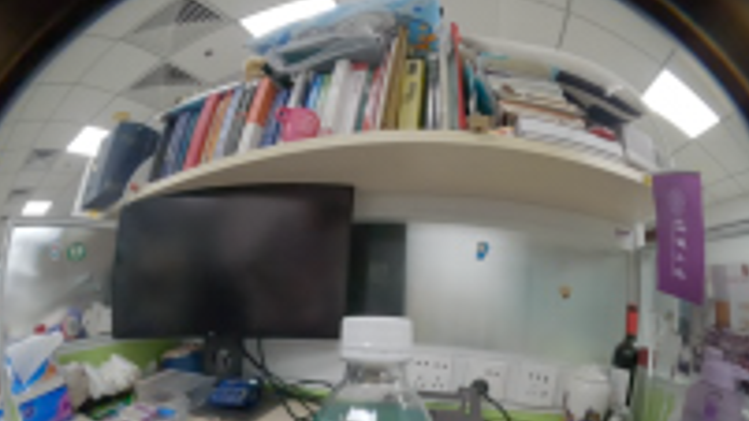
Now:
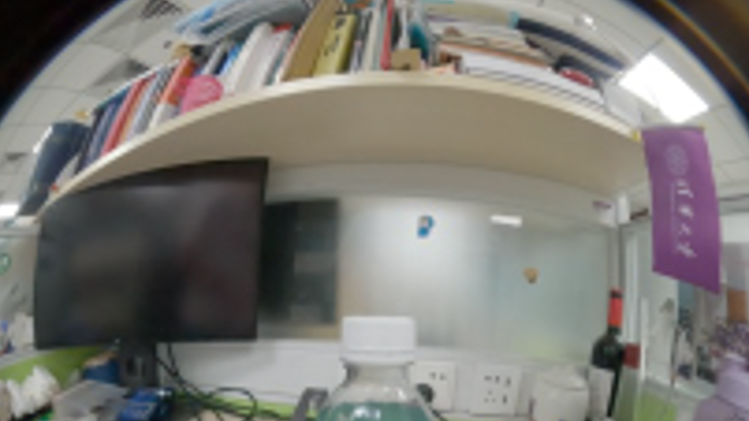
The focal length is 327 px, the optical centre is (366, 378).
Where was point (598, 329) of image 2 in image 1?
[618, 336]
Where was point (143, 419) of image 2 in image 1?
[237, 402]
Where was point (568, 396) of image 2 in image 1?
[594, 389]
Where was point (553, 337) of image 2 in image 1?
[582, 343]
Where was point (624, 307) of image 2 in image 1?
[639, 318]
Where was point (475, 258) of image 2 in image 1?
[521, 278]
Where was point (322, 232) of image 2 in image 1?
[397, 252]
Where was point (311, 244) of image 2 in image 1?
[388, 261]
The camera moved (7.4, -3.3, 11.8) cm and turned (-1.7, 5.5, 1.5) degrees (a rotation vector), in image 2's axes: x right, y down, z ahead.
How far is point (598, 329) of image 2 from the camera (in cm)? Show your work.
In image 1: (618, 336)
Lens distortion: too large to triangulate
Depth by eye ≈ 49.4 cm
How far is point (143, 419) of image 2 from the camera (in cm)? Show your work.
In image 1: (237, 402)
Lens distortion: too large to triangulate
Depth by eye ≈ 45.1 cm
